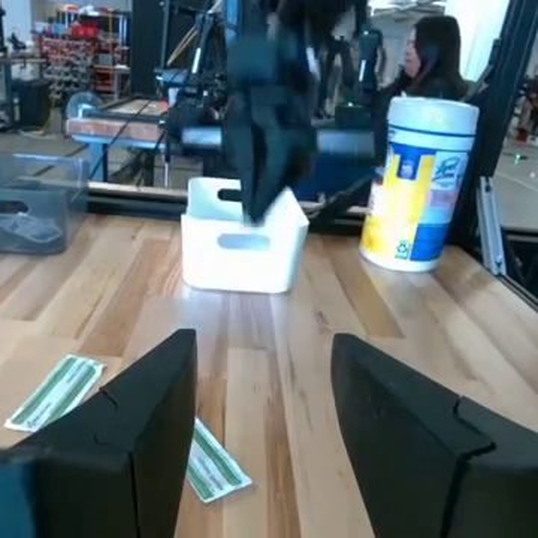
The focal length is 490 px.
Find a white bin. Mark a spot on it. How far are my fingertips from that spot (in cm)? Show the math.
Where the fingertips would meet: pixel (275, 358), depth ≈ 11.0 cm
White bin: pixel (242, 256), depth ≈ 52.2 cm
Forward = object depth - fingertip depth = 52.2 - 11.0 = 41.2 cm
Right of the fingertips ≈ 0.3 cm
Down from the fingertips ≈ -3.8 cm
Distance = sqrt(forward^2 + right^2 + down^2) = sqrt(41.2^2 + 0.3^2 + (-3.8)^2) = 41.4 cm
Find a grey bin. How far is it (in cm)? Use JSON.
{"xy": [20, 193], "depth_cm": 53.9}
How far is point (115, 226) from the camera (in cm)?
71.8
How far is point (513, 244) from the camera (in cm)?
76.6
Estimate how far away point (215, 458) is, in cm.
31.3
